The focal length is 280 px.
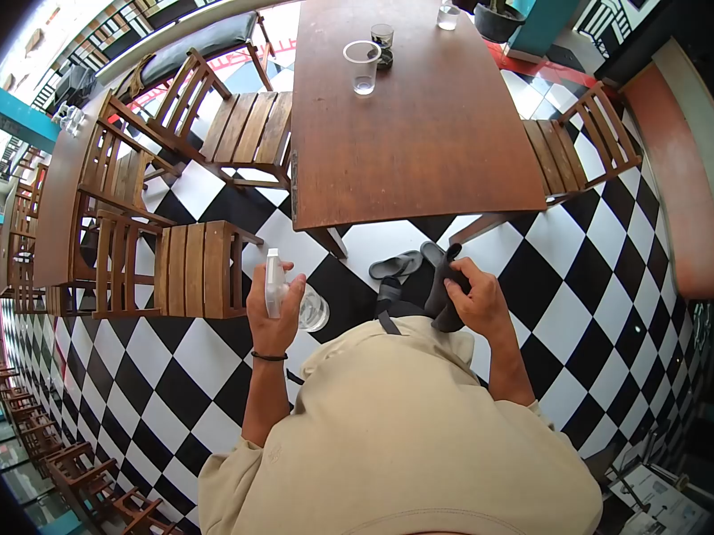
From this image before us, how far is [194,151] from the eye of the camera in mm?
991

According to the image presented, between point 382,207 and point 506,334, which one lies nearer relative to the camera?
point 506,334

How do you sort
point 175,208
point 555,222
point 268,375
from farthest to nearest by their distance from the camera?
point 175,208
point 555,222
point 268,375

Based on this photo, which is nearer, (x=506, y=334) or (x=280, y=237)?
(x=506, y=334)

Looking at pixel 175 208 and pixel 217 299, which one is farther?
pixel 175 208

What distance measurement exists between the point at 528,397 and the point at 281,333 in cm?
37.6

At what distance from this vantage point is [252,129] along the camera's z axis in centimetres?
104.9

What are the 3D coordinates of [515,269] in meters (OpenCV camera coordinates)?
(0.932, 0.010, 1.436)

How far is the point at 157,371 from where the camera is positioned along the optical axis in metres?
1.392

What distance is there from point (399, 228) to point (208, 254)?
945 mm

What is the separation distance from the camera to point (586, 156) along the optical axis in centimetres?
134.9

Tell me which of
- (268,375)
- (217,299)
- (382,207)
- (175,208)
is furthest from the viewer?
(175,208)

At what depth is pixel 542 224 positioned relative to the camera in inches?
54.36

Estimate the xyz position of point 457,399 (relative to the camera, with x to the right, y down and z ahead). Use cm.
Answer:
(10.5, 14.1, 25.3)

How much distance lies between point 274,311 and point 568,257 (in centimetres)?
182.2

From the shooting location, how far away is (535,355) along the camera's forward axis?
4.508ft

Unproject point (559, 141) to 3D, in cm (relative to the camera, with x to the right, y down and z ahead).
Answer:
(100.4, -63.3, 99.0)

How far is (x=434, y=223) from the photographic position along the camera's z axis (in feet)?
5.178

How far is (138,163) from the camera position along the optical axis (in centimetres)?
108.6

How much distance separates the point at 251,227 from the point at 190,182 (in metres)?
0.602

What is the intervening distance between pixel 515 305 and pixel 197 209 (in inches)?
81.78

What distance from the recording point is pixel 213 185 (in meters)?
1.556

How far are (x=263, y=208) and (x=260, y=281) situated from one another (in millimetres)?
1349
